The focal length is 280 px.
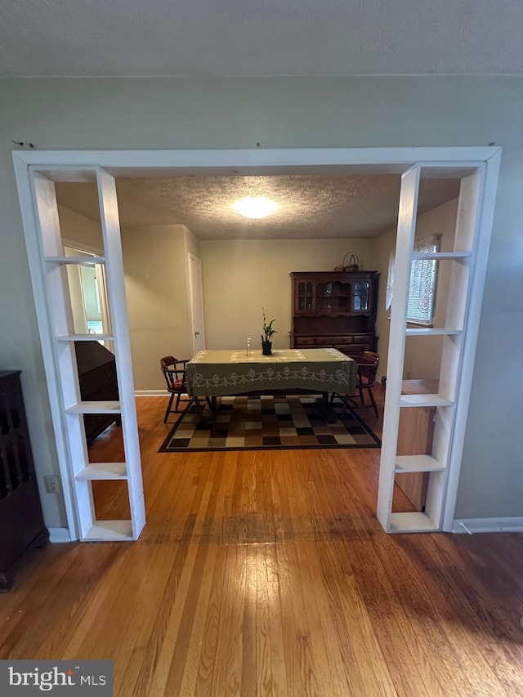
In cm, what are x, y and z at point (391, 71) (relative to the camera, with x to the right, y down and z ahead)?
(62, -132, 135)

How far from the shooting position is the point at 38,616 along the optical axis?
1347mm

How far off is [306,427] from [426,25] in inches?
121

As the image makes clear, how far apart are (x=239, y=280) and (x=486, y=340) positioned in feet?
14.5

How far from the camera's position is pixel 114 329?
1.58 meters

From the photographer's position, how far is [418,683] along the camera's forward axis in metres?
1.10

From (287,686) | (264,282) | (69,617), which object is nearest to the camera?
(287,686)

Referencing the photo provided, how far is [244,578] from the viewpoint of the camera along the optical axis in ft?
4.99

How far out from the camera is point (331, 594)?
1.44 m

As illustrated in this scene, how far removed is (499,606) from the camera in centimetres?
138

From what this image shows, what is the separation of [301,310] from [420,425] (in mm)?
3494

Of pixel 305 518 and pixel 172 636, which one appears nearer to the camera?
pixel 172 636

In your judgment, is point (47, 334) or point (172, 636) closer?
point (172, 636)

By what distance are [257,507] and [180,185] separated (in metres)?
2.82

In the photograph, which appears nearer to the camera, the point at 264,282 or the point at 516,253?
the point at 516,253

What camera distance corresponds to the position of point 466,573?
1.55 m

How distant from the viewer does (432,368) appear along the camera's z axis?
3594 mm

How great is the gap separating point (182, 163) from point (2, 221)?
0.96 metres

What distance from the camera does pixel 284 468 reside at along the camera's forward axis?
2.52 meters

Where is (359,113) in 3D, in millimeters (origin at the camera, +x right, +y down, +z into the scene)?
(488, -1163, 1408)

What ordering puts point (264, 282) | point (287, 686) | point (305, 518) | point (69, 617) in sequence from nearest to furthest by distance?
1. point (287, 686)
2. point (69, 617)
3. point (305, 518)
4. point (264, 282)

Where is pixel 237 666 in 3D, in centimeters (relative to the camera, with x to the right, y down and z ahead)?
(-10, 129, 116)

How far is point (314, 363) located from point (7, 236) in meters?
2.67
